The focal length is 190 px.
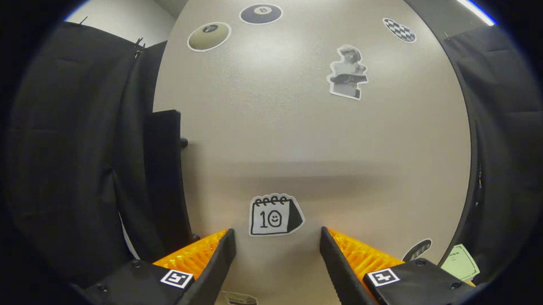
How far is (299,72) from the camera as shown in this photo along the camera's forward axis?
0.139m

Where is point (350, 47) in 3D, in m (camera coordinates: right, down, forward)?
(0.076, -0.117, 0.137)

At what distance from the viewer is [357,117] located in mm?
137

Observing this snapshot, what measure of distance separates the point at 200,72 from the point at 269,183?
0.421ft

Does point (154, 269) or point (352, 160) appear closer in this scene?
point (154, 269)

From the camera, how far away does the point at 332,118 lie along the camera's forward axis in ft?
0.453

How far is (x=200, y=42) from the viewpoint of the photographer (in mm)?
142

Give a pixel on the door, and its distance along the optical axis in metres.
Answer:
[309,135], 0.138 metres

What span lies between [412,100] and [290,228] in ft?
0.608

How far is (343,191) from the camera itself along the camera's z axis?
138mm

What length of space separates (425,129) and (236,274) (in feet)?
0.849

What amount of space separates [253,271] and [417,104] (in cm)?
25.5

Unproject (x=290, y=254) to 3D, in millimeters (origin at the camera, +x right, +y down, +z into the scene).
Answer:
(16, 104, 139)

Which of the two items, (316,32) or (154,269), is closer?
(154,269)

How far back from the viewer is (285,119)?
13.9 cm

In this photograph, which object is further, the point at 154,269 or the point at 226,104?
the point at 226,104

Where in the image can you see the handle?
(164, 174)

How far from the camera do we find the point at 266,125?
5.51 inches

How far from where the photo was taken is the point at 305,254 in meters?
0.139
